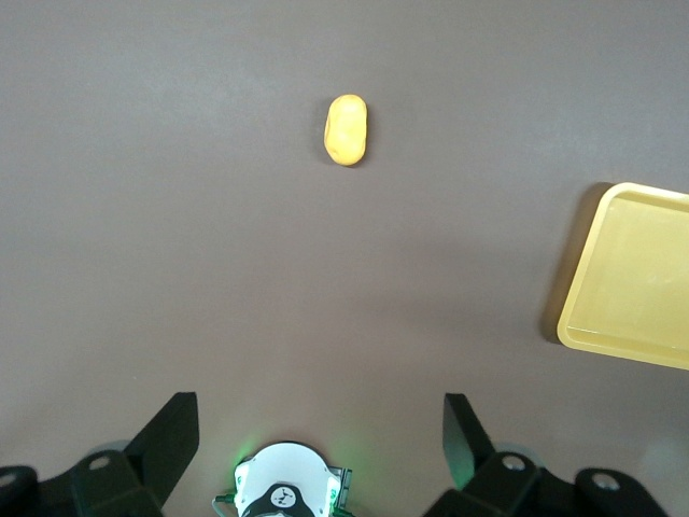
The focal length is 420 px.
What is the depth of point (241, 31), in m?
0.581
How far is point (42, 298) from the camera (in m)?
0.671
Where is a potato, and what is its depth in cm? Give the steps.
Position in the image: (347, 130)
Endpoints: (345, 95), (345, 166)
Span in the image = 166 - 95 = 71 px
Physical span ~ 9.3 cm
Distance from the camera = focal length * physical span / span in the image = 420 * 9.3 / 71 = 55.0 cm
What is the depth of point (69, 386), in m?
0.706
